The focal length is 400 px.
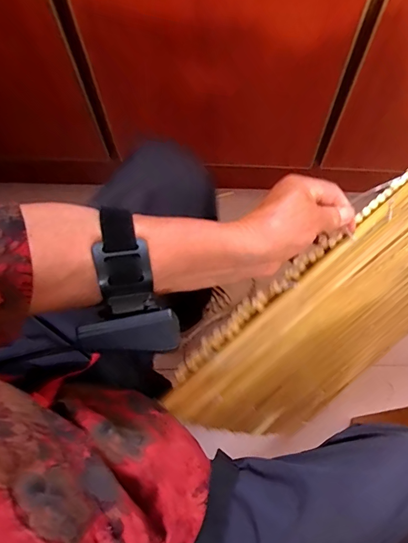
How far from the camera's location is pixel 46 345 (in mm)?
454

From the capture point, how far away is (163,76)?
64.8 cm

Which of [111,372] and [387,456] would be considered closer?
[387,456]

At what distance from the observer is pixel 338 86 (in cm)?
64.6

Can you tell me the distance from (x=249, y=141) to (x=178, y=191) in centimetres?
32.0

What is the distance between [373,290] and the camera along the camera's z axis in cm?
47.2

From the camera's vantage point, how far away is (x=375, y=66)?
0.610 meters

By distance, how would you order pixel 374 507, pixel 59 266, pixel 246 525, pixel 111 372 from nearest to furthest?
1. pixel 59 266
2. pixel 374 507
3. pixel 246 525
4. pixel 111 372

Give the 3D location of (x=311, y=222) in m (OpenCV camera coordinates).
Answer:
(0.085, -0.037, 0.317)

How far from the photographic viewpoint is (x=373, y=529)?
0.321 metres

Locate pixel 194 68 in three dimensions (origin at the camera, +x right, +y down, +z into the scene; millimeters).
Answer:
(-7, -284, 640)

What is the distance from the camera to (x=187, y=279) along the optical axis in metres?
0.314

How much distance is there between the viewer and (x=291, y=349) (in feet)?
1.521

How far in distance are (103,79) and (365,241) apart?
0.458 m

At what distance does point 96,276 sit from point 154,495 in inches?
7.23

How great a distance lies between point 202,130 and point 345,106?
0.237 m

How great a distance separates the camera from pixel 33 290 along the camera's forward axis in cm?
27.8

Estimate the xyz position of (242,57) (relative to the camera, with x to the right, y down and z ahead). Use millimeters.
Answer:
(61, -295, 621)

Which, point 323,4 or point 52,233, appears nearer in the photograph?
point 52,233

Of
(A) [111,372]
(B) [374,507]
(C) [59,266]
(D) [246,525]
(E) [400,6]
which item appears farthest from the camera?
(E) [400,6]

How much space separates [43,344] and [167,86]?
0.424 m

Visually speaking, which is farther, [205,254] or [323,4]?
[323,4]

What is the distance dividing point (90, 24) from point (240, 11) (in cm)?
18.8
